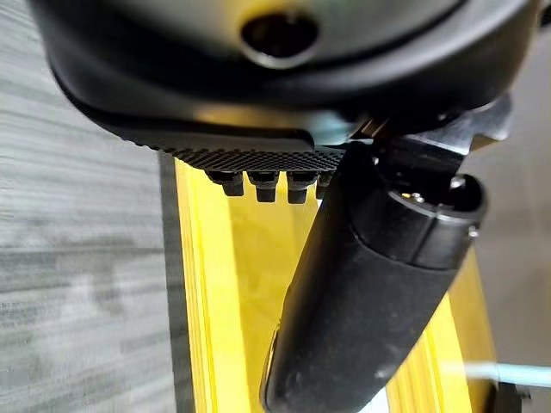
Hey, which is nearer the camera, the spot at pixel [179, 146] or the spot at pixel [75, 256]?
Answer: spot at pixel [179, 146]
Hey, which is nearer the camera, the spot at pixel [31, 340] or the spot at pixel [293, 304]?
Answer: spot at pixel [293, 304]
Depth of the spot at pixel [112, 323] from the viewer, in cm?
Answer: 57.3
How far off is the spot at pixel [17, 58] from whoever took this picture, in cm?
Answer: 50.2
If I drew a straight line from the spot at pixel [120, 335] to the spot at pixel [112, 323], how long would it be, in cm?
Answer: 3.6
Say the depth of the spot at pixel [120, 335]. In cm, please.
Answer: 58.2
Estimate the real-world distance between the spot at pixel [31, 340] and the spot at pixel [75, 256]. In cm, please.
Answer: 16.3
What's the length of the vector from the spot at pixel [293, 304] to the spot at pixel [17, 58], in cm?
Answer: 75.7
